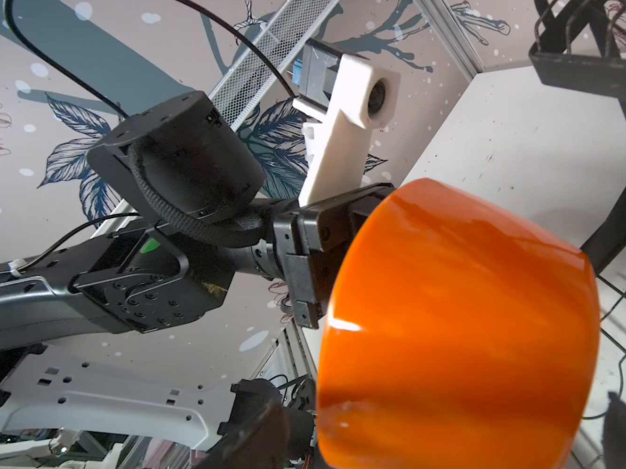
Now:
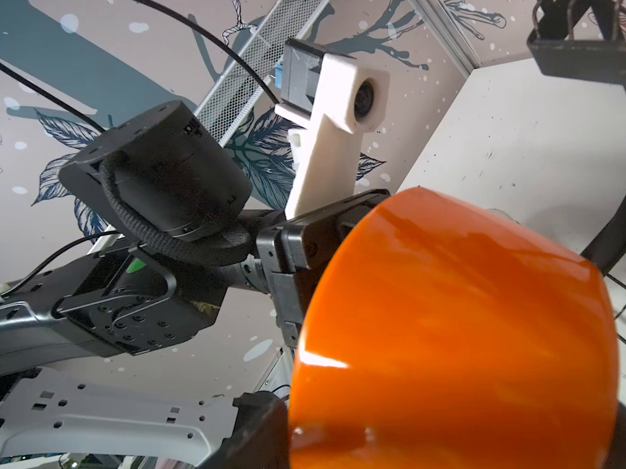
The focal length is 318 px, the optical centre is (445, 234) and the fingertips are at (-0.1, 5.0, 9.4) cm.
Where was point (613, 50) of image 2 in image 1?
[605, 66]
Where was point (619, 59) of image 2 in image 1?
[610, 74]
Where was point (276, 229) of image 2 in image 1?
[293, 214]
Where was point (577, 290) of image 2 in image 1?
[572, 275]
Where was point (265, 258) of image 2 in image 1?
[281, 241]
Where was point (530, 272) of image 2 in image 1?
[529, 256]
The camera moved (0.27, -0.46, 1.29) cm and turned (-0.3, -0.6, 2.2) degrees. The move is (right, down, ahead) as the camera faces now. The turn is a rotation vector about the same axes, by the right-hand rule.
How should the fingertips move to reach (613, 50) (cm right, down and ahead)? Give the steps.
In image 1: (605, 66)
Lens distortion: small
With the camera's turn undone = (605, 66) rotated by (0.3, 0.6, -2.2) degrees = (603, 57)
Shift in x = 603 - 613 = -10 px
Pixels from centre = 603 - 445 = 158 px
Depth = (focal length · move right - pixels from centre · move ahead) / shift = (318 · 0.27 - 158 · 1.29) / (-10) = (85.86 - 203.82) / (-10) = -117.96 / (-10) = 11.8 cm
Right of the camera ≈ 6.2 cm
Down from the camera ≈ -6.4 cm
Offset = (right, down, depth) - fingertips = (6.2, -6.4, 11.8) - (-0.1, 5.0, 9.4) = (6.3, -11.4, 2.4) cm
Between the fingers? no
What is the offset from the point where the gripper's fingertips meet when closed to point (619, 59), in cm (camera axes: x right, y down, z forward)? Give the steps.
In image 1: (610, 74)
Lens distortion: small
With the camera's turn undone = (610, 74) rotated by (0.3, 0.6, -2.2) degrees = (608, 65)
Shift in x = 608 - 619 = -11 px
Pixels from centre = 608 - 445 = 163 px
Depth = (focal length · move right - pixels from centre · move ahead) / shift = (318 · 0.27 - 163 · 1.29) / (-11) = (85.86 - 210.27) / (-11) = -124.41 / (-11) = 11.3 cm
Right of the camera ≈ 6.2 cm
Down from the camera ≈ -5.8 cm
Offset = (right, down, depth) - fingertips = (6.2, -5.8, 11.3) - (-0.1, 5.0, 9.4) = (6.3, -10.8, 1.9) cm
Between the fingers? no
